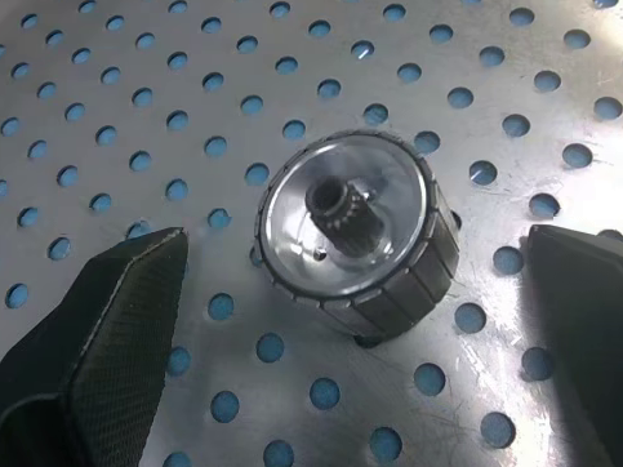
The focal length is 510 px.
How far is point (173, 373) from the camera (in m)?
0.109
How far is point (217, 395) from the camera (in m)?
0.105
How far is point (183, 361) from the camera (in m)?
0.109
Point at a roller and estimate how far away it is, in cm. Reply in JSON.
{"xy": [357, 234], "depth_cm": 8.4}
